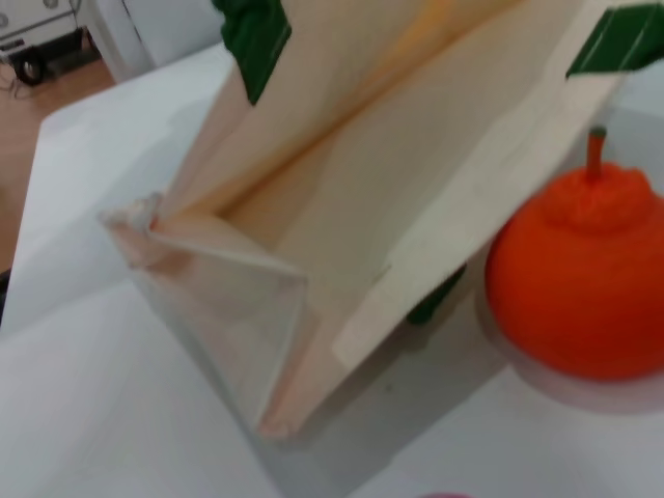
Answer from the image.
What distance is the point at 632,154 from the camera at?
36.5 cm from the camera.

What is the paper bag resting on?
A white table

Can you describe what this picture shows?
A gripper with green fingertips is at an open, pale paper bag on a white tabletop, with a round orange fruit-like object with a stem beside it.

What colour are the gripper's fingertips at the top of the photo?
The gripper's fingertips are dark green.

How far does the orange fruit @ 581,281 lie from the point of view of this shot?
The camera is 23.2 cm from the orange fruit @ 581,281.

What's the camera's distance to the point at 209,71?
The point at 209,71 sits about 69.7 cm away.

